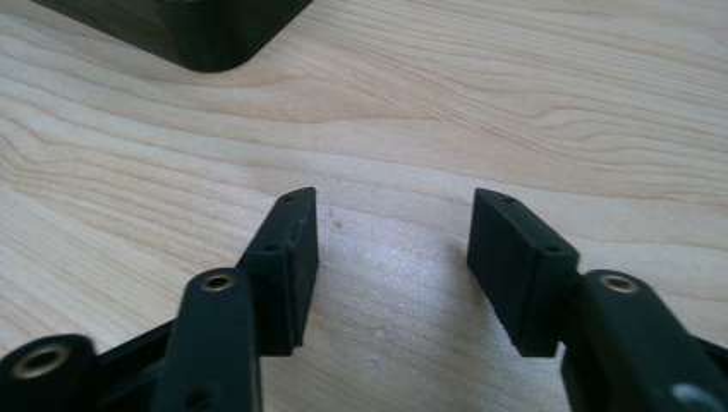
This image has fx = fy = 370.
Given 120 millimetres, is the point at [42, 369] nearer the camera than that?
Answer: yes
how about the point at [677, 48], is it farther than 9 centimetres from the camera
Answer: yes
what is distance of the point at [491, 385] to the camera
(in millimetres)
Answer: 94 millimetres
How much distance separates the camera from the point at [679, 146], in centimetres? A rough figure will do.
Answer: 13 centimetres
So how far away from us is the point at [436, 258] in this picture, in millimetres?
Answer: 111 millimetres
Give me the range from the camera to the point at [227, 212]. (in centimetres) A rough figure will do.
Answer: 12 centimetres
